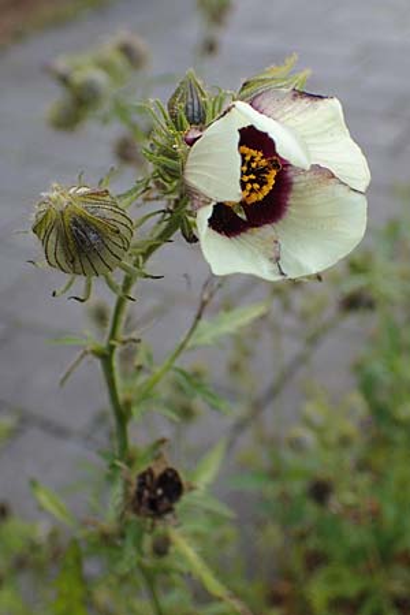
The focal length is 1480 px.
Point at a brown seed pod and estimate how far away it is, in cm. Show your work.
Pixel: (156, 491)
Edge pixels: (141, 515), (172, 468)
Apparent size = √((172 − 141)² + (515 − 468)²) = 56 px
Real size ≈ 1.4 cm
Depth = focal length × real size / apparent size = 1480 × 1.4 / 56 = 37.0 cm
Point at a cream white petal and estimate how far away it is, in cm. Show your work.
Pixel: (294, 234)
Edge pixels: (209, 263), (365, 205)
Apparent size = √((365 − 209)² + (263 − 205)²) = 166 px
Real size ≈ 3.4 cm
Depth = focal length × real size / apparent size = 1480 × 3.4 / 166 = 30.3 cm
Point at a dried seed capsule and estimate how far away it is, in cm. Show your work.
Pixel: (82, 230)
Edge pixels: (38, 204), (125, 254)
Apparent size = √((125 − 38)² + (254 − 204)²) = 100 px
Real size ≈ 2.0 cm
Depth = focal length × real size / apparent size = 1480 × 2.0 / 100 = 29.6 cm
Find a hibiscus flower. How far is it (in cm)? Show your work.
Pixel: (278, 186)
Edge pixels: (258, 276), (298, 90)
Apparent size = √((298 − 258)² + (276 − 90)²) = 190 px
Real size ≈ 3.8 cm
Depth = focal length × real size / apparent size = 1480 × 3.8 / 190 = 29.6 cm
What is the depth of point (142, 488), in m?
0.363
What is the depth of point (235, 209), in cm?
30.8
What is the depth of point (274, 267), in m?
0.295
